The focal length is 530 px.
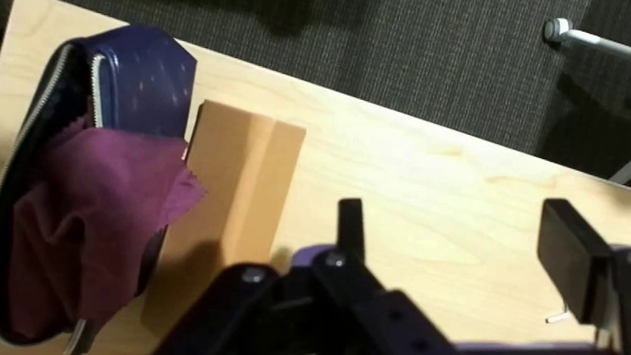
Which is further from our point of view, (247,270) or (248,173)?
(248,173)

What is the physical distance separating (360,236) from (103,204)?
0.15 metres

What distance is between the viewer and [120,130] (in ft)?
0.84

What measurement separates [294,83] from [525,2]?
961mm

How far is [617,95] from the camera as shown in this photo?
3.853 ft

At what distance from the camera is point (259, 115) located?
12.53 inches

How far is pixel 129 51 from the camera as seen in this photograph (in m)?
0.27

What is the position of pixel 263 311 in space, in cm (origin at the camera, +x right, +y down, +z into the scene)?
(-1.1, 2.8, 11.0)

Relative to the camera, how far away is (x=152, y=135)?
30.1 cm

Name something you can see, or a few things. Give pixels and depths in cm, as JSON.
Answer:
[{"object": "maroon clothe", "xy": [93, 207], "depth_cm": 23.9}, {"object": "tan box", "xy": [250, 172], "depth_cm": 31.9}]

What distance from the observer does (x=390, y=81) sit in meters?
1.13

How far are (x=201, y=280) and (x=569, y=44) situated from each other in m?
1.11

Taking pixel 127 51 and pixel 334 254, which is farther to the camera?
pixel 127 51

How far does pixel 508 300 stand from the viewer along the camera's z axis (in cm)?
40.5

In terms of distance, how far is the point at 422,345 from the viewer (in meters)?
0.09

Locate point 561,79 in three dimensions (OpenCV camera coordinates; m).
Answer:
(0.562, -0.225, 1.161)

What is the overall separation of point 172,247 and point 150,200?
0.10 meters

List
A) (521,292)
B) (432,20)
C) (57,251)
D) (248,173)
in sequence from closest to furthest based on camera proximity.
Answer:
(57,251)
(248,173)
(521,292)
(432,20)
